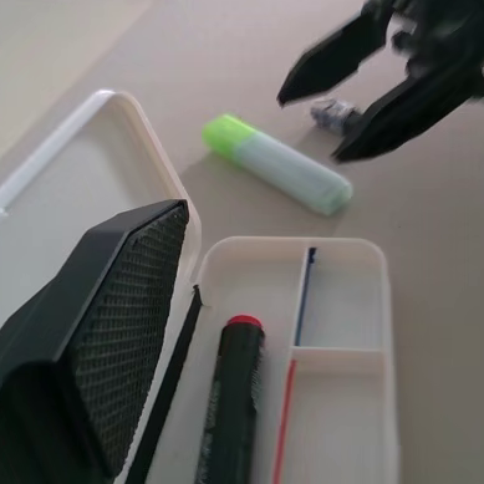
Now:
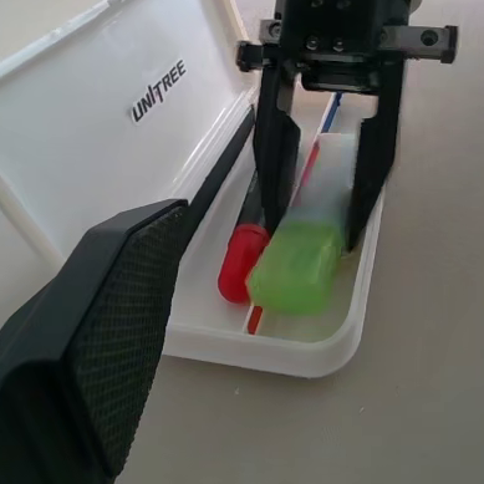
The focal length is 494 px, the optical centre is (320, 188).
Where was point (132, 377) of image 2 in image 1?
on the gripper
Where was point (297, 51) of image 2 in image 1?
moved
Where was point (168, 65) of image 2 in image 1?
hidden
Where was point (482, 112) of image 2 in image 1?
out of view
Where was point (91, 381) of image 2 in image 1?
on the gripper
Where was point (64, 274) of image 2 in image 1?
on the gripper
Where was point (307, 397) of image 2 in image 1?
out of view
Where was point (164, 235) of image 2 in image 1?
on the gripper
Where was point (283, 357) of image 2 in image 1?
out of view
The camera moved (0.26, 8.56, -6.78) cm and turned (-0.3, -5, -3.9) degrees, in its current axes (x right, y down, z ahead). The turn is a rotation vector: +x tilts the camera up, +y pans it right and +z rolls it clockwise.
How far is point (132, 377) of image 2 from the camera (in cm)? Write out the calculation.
Same point in image 1: it moves with the camera, so can't triangulate
Estimated depth ~ 7.2 cm
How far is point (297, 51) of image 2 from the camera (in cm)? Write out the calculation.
Same point in image 1: it moved, so can't triangulate
Estimated depth ~ 19.2 cm
